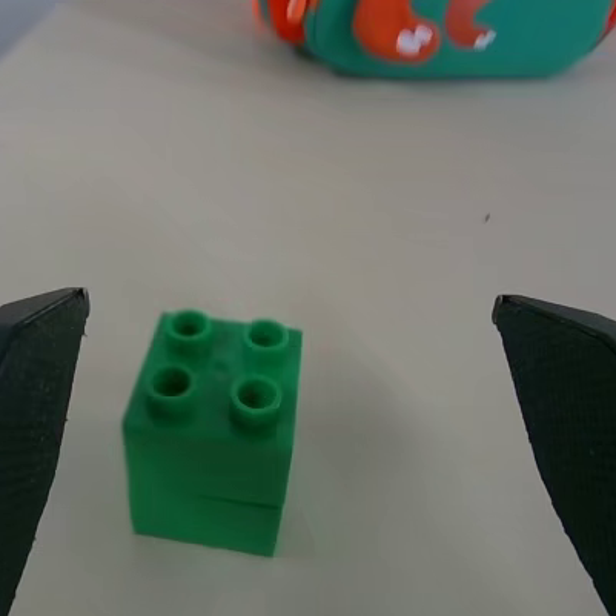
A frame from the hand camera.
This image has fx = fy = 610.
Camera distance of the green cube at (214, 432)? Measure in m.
0.109 m
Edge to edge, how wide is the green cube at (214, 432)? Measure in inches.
1.2 in
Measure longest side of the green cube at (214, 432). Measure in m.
0.047 m
